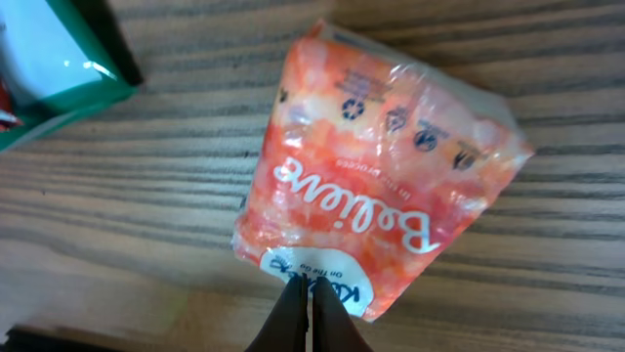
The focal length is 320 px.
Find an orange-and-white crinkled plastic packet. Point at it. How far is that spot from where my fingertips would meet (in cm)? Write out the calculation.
Where the fingertips would meet: at (308, 291), depth ≈ 9.5 cm
Orange-and-white crinkled plastic packet: at (397, 150), depth ≈ 6.6 cm
Forward = object depth - fingertip depth = 6.6 - 9.5 = -2.9 cm
Right of the fingertips ≈ 1.9 cm
Down from the fingertips ≈ -4.0 cm
Total distance = √(forward² + right² + down²) = √((-2.9)² + 1.9² + (-4.0)²) = 5.3 cm
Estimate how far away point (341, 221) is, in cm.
8.1
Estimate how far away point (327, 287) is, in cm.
8.2
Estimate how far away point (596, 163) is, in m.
0.082
